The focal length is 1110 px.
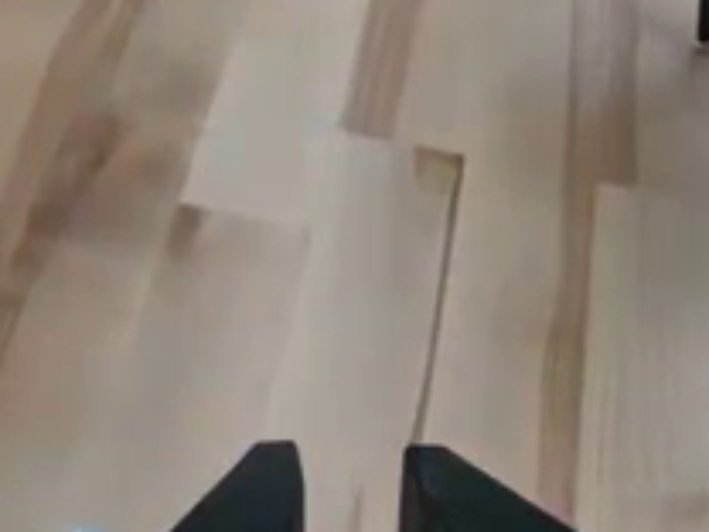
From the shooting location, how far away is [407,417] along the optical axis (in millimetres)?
314

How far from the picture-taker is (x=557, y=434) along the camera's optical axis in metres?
0.317

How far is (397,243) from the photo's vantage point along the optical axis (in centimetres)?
35.0

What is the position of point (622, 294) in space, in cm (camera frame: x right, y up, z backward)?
(8.1, -0.9, -34.9)

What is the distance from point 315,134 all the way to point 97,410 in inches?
4.87

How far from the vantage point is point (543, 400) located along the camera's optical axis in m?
0.323

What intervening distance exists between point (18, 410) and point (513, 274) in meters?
0.155

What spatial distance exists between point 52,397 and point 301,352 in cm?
7.2

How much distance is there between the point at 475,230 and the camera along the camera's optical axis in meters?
0.357

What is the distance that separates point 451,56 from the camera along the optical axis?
402 millimetres

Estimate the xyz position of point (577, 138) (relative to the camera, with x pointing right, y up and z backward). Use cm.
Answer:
(7.5, 4.3, -38.5)

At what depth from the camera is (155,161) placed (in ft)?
1.172

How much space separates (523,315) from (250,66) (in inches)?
5.13

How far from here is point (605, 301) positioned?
13.63 inches

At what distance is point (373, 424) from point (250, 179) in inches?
3.73

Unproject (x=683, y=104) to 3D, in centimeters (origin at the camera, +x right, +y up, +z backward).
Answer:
(11.4, 5.6, -40.1)

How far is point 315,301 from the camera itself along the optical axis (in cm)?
33.3

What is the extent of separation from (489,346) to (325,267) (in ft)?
0.180
